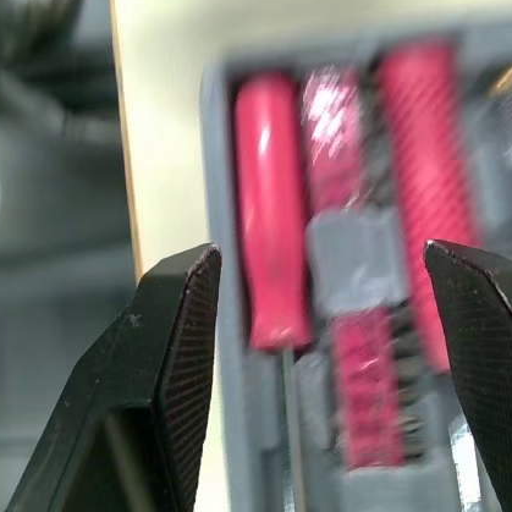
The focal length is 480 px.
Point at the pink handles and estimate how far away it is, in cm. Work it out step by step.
Pixel: (270, 207)
Edge pixels: (266, 74), (278, 347)
Size in the image = √((278 - 266)² + (347 - 74)²) = 273 px
Physical size ≈ 9.2 cm
Distance = focal length × physical size / size in the image = 480 × 9.2 / 273 = 16.2 cm
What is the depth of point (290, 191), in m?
0.159
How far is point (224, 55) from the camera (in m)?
0.186
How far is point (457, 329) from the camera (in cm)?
8.7
